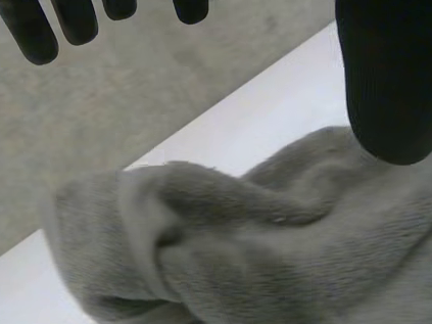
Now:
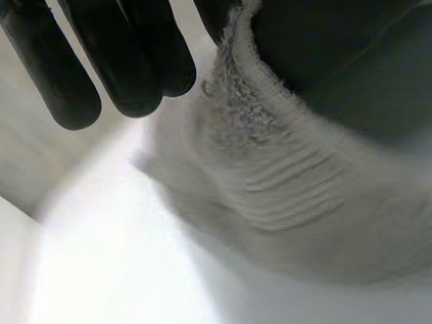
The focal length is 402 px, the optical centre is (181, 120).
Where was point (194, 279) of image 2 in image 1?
out of view
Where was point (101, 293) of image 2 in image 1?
out of view
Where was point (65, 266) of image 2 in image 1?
out of view
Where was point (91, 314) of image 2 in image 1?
out of view
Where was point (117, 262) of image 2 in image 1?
out of view
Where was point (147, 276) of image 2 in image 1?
out of view
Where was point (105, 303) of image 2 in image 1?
out of view
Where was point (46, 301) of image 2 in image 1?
out of view
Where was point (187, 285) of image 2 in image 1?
out of view
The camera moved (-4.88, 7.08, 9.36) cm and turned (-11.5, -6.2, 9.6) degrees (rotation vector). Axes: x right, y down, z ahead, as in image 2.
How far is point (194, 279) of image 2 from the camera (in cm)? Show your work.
Match in image 1: out of view, so can't triangulate
Depth by eye ≈ 27.7 cm
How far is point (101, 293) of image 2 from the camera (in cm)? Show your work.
Match in image 1: out of view, so can't triangulate
Depth by eye ≈ 34.8 cm
